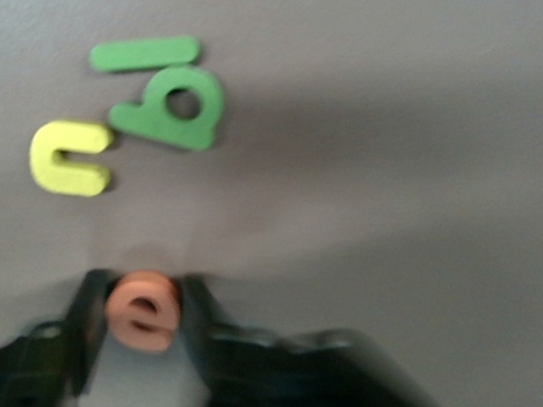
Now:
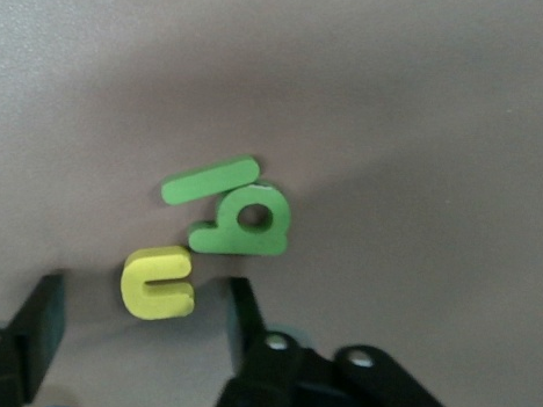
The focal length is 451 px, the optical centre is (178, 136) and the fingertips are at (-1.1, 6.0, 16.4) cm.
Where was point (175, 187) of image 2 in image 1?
[105, 51]
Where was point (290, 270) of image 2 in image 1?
[214, 172]
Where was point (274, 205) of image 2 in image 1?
[207, 93]
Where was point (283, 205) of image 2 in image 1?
[217, 95]
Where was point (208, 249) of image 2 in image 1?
[129, 128]
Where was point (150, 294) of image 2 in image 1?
[59, 165]
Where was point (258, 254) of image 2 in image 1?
[181, 145]
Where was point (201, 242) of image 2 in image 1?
[122, 118]
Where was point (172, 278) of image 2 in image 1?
[84, 152]
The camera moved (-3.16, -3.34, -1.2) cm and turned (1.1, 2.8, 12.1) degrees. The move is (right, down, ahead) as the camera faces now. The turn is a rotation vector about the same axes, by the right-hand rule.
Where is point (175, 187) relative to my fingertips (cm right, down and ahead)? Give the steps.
In image 1: (105, 51)
Lens distortion: small
Corrected for the turn = (105, 51) rotated by (-1.1, -2.8, -12.1) degrees = (67, 79)
Disparity in x = 67 - 175 = -108 px
Pixels from centre = 67 - 178 = -111 px
Depth = (focal length × move right - pixels from centre × move ahead) / disparity = (451 × (-3.16) - (-111) × (-1.2)) / (-108) = (-1425.16 - 133.2) / (-108) = -1558.36 / (-108) = 14.4 cm
Right of the camera = (x - centre x) × depth / focal length = (175 - 178) × 14.4 / 451 = -0.1 cm
Down from the camera = (y - centre y) × depth / focal length = (187 - 136) × 14.4 / 451 = 1.6 cm
From the fingertips = (right, down, depth) - fingertips = (-0.1, 1.6, 14.4) - (-1.1, 6.0, 16.4) = (1.0, -4.4, -2.0) cm
Between the fingers? no
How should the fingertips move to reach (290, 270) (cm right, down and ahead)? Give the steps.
In image 1: (214, 172)
Lens distortion: small
Corrected for the turn = (214, 172) rotated by (-1.1, -2.8, -12.1) degrees = (200, 175)
Disparity in y = 175 - 270 = -95 px
Pixels from centre = 175 - 136 = 39 px
Depth = (focal length × move down - pixels from centre × move ahead) / disparity = (451 × (-3.34) - 39 × (-1.2)) / (-95) = (-1506.34 - (-46.8)) / (-95) = -1459.54 / (-95) = 15.4 cm
Right of the camera = (x - centre x) × depth / focal length = (290 - 178) × 15.4 / 451 = 3.8 cm
Down from the camera = (y - centre y) × depth / focal length = (270 - 136) × 15.4 / 451 = 4.6 cm
From the fingertips = (right, down, depth) - fingertips = (3.8, 4.6, 15.4) - (-1.1, 6.0, 16.4) = (4.9, -1.4, -1.0) cm
Between the fingers? maybe
